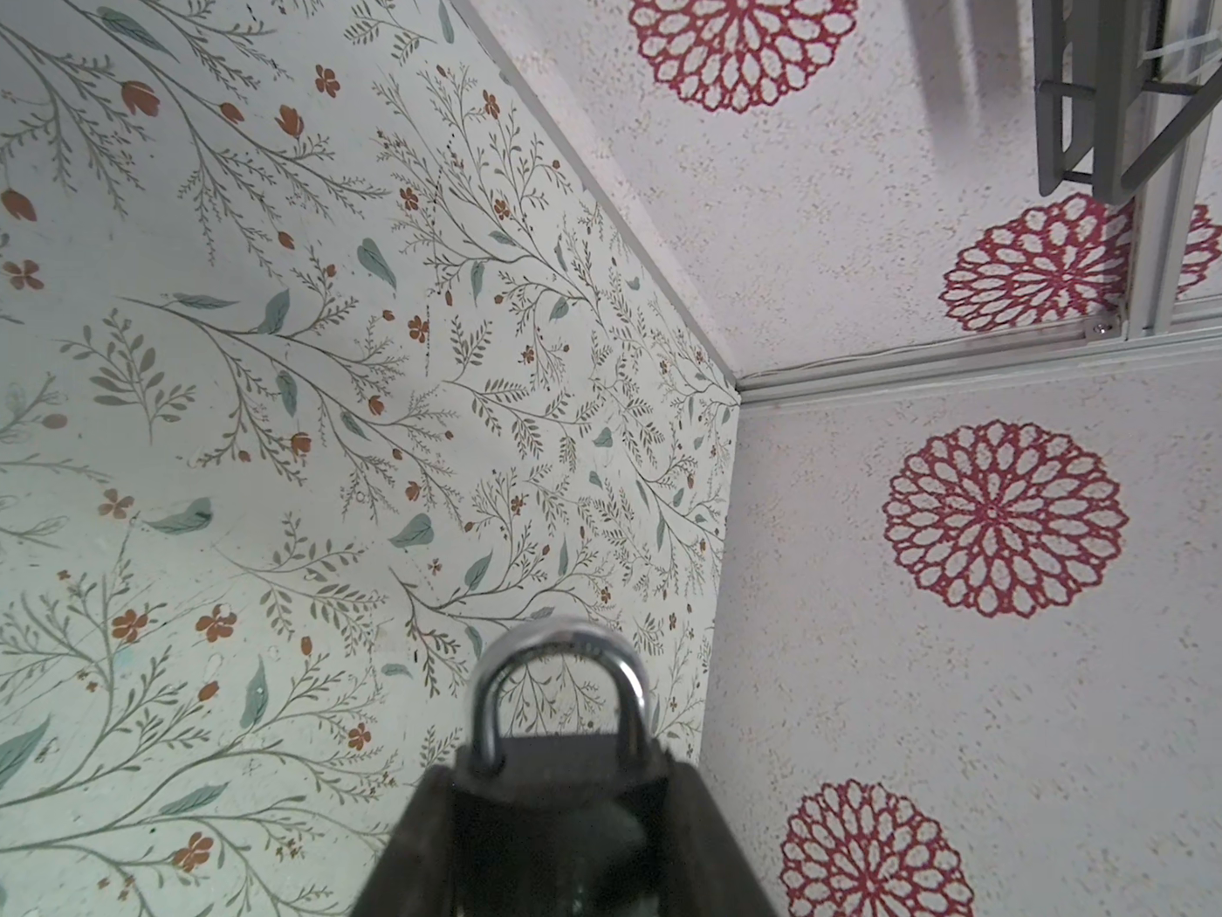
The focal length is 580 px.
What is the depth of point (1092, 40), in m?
0.319
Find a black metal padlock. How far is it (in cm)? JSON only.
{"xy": [558, 803], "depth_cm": 7.9}
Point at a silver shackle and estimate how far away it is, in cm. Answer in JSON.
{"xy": [564, 635], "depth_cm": 8.3}
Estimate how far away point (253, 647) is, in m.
0.297
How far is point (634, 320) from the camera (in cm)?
60.3
